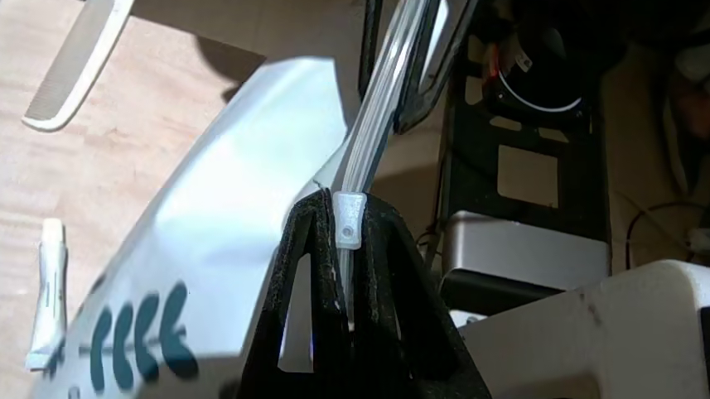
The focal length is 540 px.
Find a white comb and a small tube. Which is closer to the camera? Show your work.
White comb: at (94, 33), depth ≈ 32.1 cm
Small tube: at (50, 321), depth ≈ 25.4 cm
Depths: 25.4 < 32.1
Closer: small tube
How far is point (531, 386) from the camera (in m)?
0.29
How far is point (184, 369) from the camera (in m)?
0.13
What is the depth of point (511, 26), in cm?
46.7
